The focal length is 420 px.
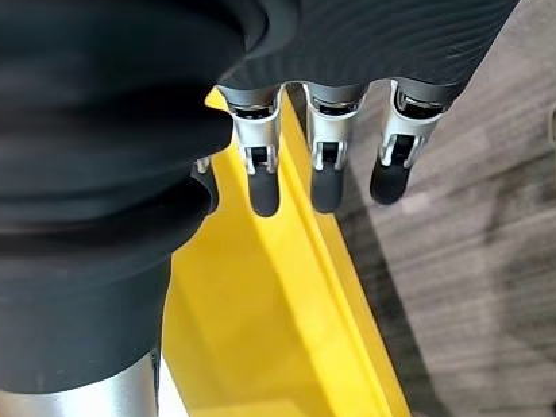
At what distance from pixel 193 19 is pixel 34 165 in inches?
0.97

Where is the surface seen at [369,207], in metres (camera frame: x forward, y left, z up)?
(0.650, -0.140, 0.002)

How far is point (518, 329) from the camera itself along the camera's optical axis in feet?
1.756

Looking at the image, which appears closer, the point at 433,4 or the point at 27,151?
the point at 27,151

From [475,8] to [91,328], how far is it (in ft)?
0.284

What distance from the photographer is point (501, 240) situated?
1.766 feet

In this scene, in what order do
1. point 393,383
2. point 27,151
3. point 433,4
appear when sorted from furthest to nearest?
point 393,383 > point 433,4 > point 27,151

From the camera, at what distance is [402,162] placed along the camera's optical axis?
6.60 inches

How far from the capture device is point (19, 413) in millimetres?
64

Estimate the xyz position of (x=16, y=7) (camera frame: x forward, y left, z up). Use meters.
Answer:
(0.044, 0.024, 0.018)

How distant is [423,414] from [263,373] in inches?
11.06

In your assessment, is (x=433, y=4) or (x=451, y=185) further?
(x=451, y=185)

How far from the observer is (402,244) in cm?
62.4

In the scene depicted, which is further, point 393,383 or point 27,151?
point 393,383

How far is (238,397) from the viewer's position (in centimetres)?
63.6

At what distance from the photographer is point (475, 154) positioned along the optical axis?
0.549 metres

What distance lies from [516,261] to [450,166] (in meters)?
0.151

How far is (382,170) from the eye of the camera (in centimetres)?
17.7

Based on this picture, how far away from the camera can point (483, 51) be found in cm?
10.5

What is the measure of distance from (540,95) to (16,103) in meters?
0.575

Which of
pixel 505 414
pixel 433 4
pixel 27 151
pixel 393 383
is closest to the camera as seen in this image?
pixel 27 151

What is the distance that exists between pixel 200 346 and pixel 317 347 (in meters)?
0.255

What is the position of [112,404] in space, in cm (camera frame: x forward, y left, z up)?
(6.8, 2.7, -3.2)
